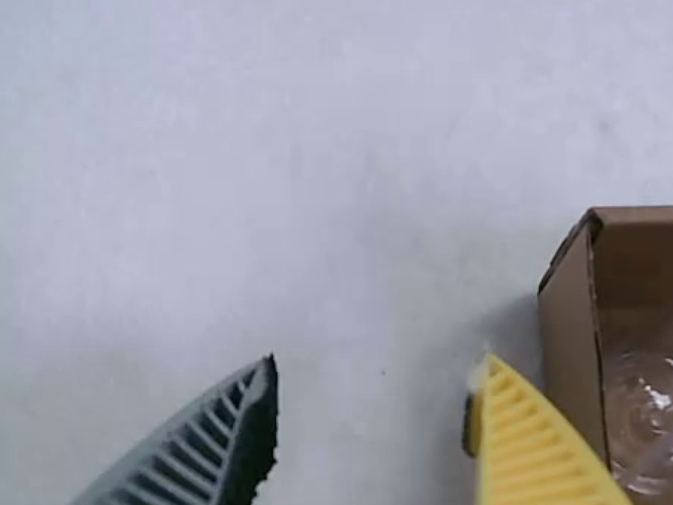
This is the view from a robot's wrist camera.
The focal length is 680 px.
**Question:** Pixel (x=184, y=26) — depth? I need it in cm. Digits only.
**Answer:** 23.7

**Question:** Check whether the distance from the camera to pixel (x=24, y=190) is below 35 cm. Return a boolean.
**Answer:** true

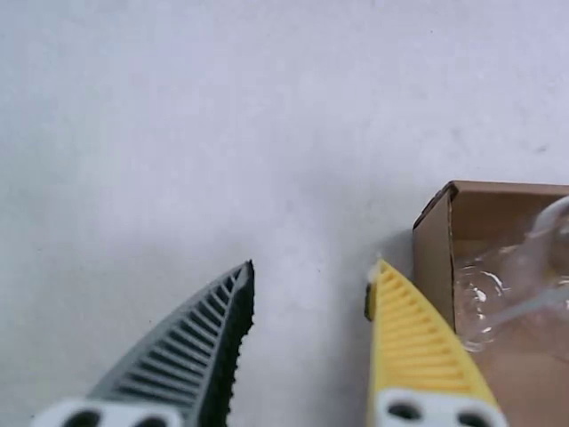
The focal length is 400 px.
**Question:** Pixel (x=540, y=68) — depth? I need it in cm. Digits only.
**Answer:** 23.7

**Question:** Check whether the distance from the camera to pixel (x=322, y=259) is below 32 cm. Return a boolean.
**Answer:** true

